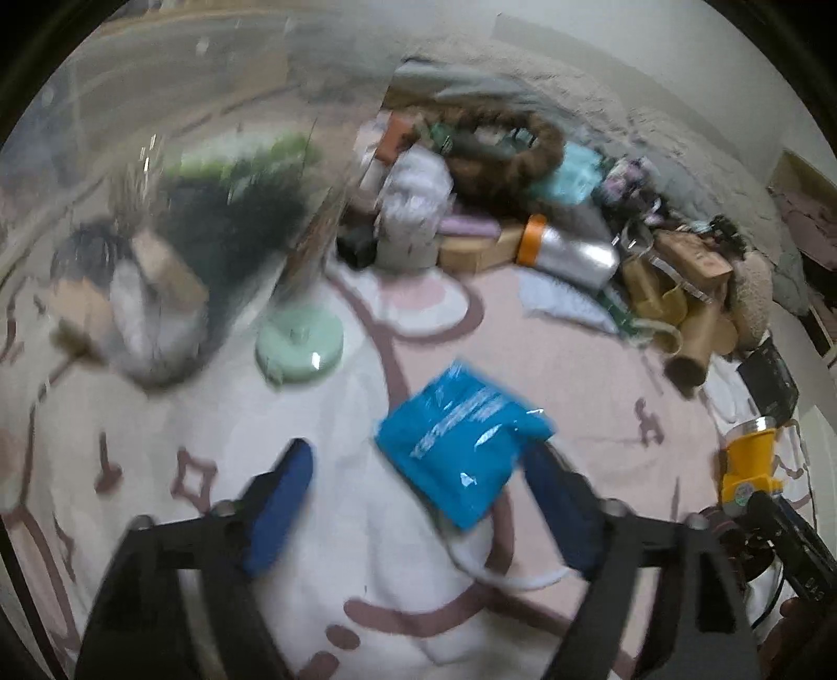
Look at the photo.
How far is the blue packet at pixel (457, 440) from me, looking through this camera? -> about 12.7 cm
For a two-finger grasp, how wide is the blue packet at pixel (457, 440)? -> about 5.6 cm
